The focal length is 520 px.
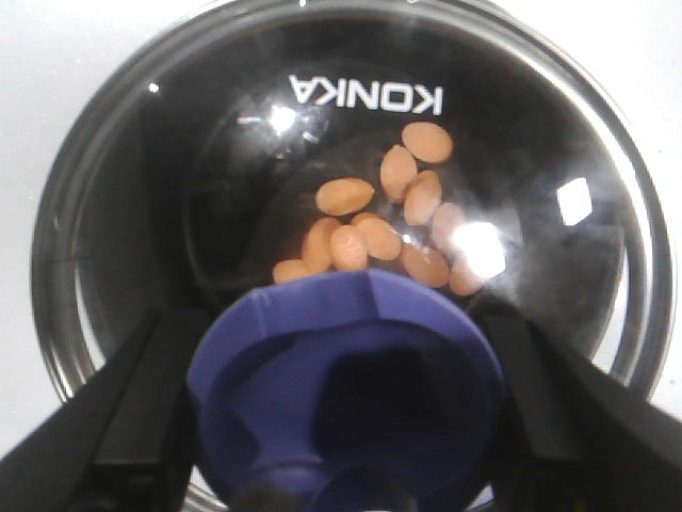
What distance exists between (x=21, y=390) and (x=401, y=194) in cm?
21.0

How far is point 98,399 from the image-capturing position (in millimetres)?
80

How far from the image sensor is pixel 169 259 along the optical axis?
239 millimetres

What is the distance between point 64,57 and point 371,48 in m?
0.140

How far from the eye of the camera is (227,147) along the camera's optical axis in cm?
23.6

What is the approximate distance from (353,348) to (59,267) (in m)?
0.124

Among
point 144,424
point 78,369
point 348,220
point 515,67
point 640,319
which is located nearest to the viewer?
point 144,424

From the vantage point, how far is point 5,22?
239mm

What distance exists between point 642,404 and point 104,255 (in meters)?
0.181

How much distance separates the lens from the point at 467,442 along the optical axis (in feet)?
0.283

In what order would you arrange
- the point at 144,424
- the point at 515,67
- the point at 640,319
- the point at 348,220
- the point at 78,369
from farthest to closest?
the point at 348,220, the point at 515,67, the point at 640,319, the point at 78,369, the point at 144,424

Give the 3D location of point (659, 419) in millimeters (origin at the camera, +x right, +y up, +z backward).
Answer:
(44, -26, -73)

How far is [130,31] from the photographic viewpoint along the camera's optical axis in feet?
0.788

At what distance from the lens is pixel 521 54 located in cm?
22.1

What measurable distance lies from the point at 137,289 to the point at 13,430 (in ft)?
0.381

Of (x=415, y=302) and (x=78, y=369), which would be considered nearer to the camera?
(x=415, y=302)

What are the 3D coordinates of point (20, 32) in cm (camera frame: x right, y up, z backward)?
(-14.6, 9.1, -24.0)

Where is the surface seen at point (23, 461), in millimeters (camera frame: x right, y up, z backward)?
(-41, -30, -68)

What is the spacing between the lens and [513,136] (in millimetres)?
235

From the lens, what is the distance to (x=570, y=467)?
0.246 ft

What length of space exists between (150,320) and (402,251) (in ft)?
0.526

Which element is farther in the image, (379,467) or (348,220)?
(348,220)

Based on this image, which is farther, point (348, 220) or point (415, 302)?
point (348, 220)
